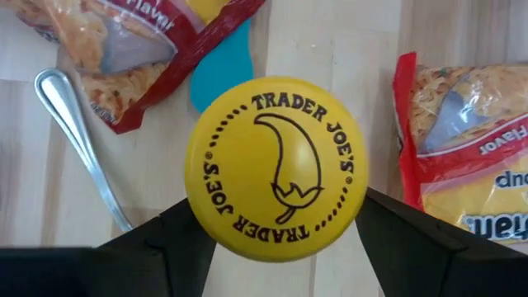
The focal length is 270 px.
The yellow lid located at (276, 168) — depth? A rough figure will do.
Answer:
0.07 metres
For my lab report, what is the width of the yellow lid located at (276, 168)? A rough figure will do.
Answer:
0.05 metres
